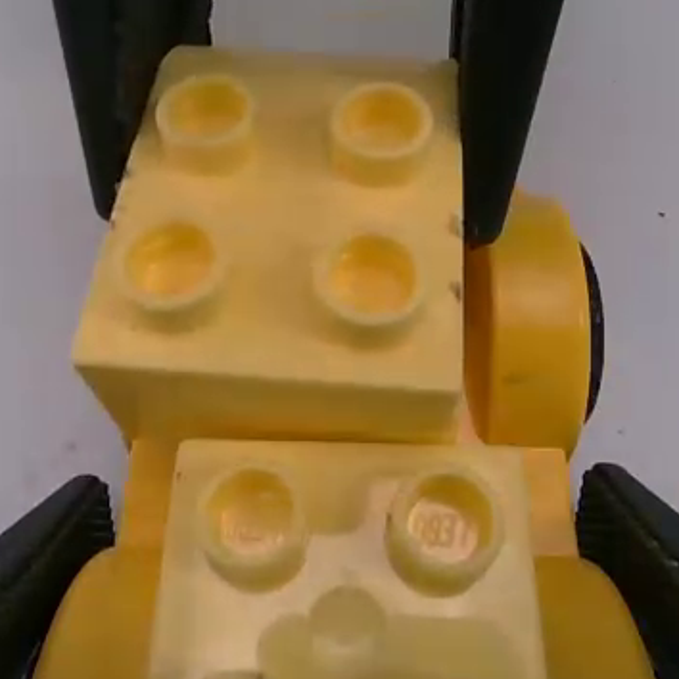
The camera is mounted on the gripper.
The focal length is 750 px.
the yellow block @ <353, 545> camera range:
6 centimetres.
